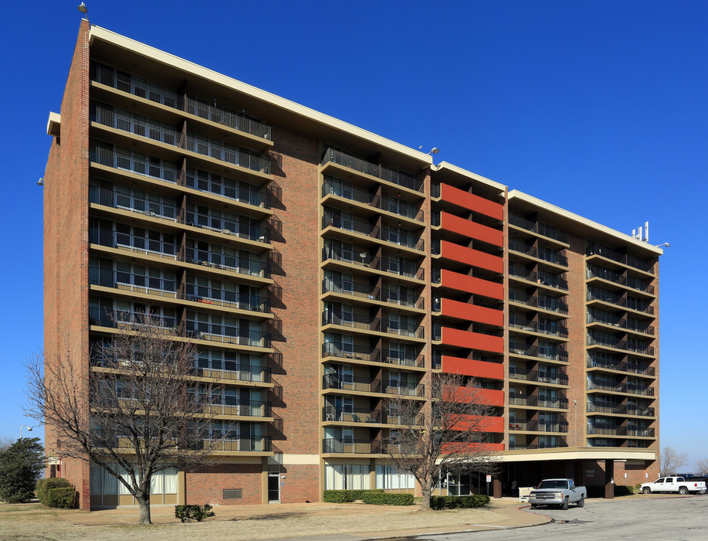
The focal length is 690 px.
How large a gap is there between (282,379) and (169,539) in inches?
879

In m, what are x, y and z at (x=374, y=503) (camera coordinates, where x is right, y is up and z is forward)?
(1.35, -15.12, 44.73)

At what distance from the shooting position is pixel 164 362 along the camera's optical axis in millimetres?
30951

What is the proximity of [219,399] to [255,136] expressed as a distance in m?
17.7

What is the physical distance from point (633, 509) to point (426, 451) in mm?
14627

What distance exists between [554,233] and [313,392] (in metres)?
35.5

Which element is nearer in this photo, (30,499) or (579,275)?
(30,499)

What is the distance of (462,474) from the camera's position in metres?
58.0

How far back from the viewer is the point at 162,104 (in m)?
43.0

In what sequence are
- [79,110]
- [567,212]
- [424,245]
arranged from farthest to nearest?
[567,212] > [424,245] > [79,110]

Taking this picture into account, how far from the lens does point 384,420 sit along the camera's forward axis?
5101 centimetres

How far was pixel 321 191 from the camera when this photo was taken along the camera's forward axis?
168 feet

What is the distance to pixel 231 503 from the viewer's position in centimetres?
4281

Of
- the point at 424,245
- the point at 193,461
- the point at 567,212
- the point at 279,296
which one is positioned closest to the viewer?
the point at 193,461

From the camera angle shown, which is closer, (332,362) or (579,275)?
(332,362)

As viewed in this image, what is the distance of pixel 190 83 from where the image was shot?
44514 millimetres

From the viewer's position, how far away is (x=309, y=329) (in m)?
49.0

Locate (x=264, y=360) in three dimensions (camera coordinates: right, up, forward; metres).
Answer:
(-6.02, -6.05, 46.23)

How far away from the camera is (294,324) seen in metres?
48.2

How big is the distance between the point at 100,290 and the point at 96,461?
12.0 metres

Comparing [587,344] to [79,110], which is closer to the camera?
[79,110]

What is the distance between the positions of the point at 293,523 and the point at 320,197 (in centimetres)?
2627

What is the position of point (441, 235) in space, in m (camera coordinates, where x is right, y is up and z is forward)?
(7.63, 3.07, 60.22)
